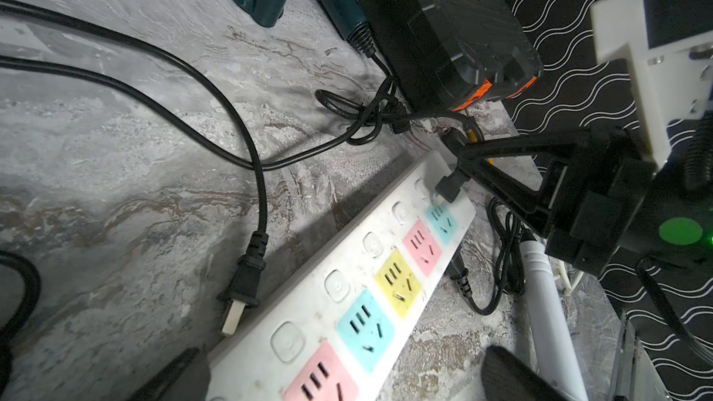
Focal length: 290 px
1. If the gripper moved a little to the left in this view, would it get closer to the plug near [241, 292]?
(a) no
(b) yes
(b)
2. In the camera's view, which way, right or left, should the plug be pushed to move it away from the gripper?
(a) right
(b) left
(b)
3. In a coordinate system for this image where y increases upward, would the white power strip get a lower y value than the plug?
(a) no
(b) yes
(b)
